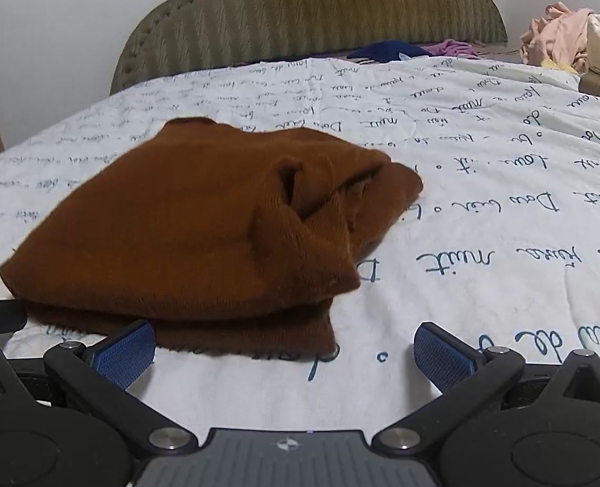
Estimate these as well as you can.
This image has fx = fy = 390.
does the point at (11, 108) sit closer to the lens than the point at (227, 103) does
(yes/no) No.
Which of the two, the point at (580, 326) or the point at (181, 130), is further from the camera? The point at (181, 130).
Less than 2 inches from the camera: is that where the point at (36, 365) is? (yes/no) No.
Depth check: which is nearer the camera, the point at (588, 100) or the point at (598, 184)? The point at (598, 184).
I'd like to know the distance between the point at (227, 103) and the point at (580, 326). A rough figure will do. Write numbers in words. Twenty-two inches.
